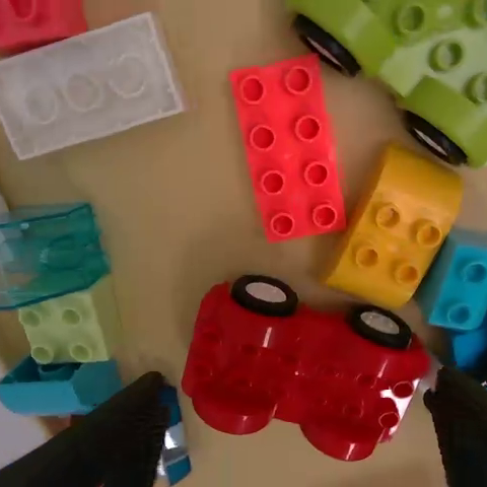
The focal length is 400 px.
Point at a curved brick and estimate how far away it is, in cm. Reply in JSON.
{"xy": [393, 224], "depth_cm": 14.2}
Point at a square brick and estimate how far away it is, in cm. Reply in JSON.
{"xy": [69, 320], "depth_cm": 16.0}
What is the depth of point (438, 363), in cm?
18.0
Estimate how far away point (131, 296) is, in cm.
17.8
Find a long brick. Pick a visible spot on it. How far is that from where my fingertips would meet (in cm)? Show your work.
Where the fingertips would meet: at (301, 391), depth ≈ 9.5 cm
Long brick: at (289, 152), depth ≈ 14.4 cm
Ahead = object depth − fingertip depth = 14.4 − 9.5 = 4.9 cm
Right of the fingertips ≈ -0.4 cm
Down from the fingertips ≈ -6.9 cm
Straight-line distance = √(ahead² + right² + down²) = √(4.9² + (-0.4)² + (-6.9)²) = 8.5 cm
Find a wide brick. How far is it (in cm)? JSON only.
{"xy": [83, 85], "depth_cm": 13.7}
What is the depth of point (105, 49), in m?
0.132
